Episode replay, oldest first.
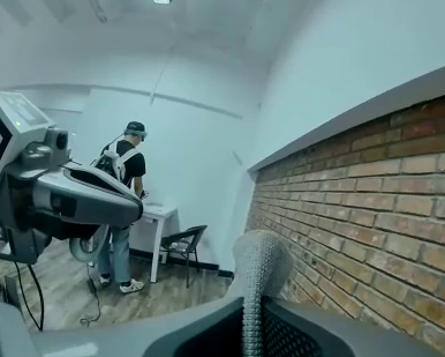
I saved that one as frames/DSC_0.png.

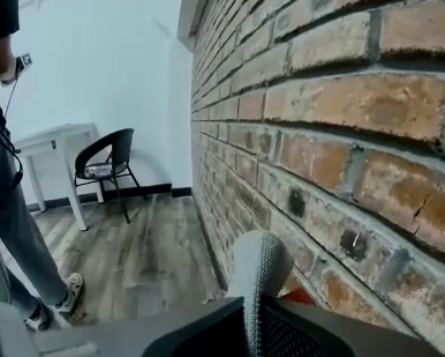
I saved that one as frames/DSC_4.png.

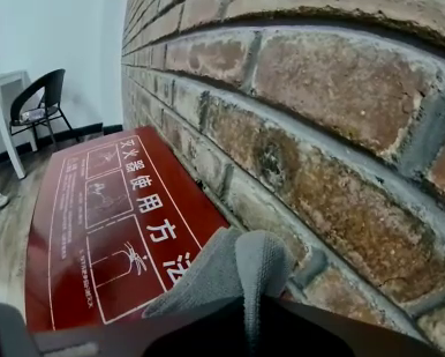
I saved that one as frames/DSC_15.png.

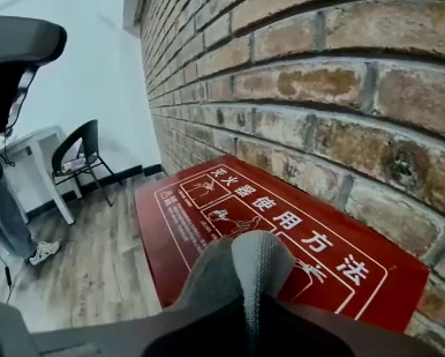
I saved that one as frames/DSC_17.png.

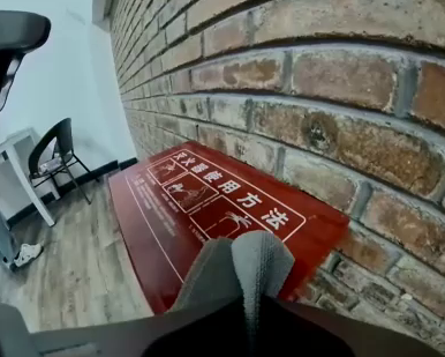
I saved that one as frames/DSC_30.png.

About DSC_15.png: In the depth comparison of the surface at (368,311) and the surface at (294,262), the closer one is the surface at (368,311).
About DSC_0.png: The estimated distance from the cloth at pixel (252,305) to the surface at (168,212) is 75.8 inches.
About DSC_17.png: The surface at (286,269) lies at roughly 4.1 inches from the camera.
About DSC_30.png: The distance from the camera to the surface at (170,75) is 17.6 inches.
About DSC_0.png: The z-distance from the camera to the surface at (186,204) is 88.1 inches.
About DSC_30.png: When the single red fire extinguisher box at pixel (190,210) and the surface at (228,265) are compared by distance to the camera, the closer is the surface at (228,265).
